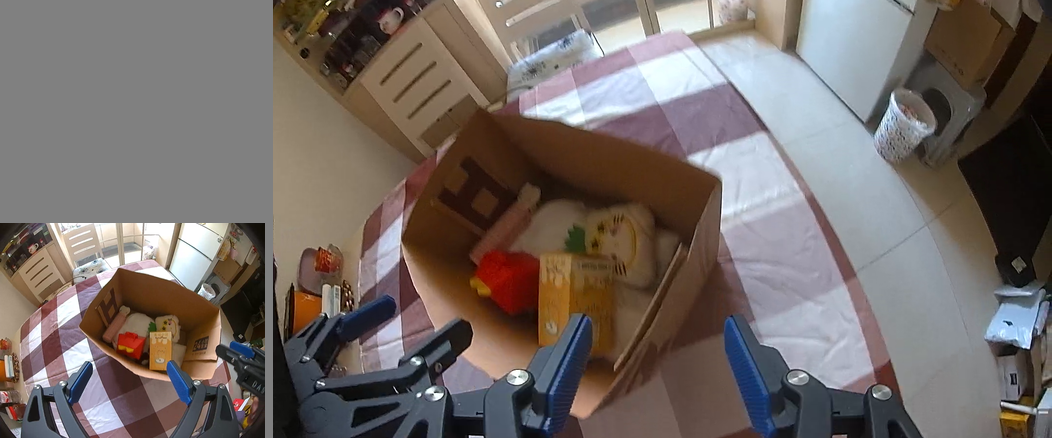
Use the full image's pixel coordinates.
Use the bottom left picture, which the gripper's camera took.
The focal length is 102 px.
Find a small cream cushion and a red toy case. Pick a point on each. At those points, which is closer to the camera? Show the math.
Small cream cushion: at (169, 325), depth ≈ 23.1 cm
Red toy case: at (130, 346), depth ≈ 18.4 cm
Comparison: 18.4 < 23.1
Answer: red toy case
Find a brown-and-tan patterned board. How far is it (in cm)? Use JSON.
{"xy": [108, 307], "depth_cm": 19.8}
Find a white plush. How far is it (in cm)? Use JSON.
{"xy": [139, 324], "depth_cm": 24.5}
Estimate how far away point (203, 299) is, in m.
0.15
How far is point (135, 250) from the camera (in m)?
1.56
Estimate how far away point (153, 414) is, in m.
0.23
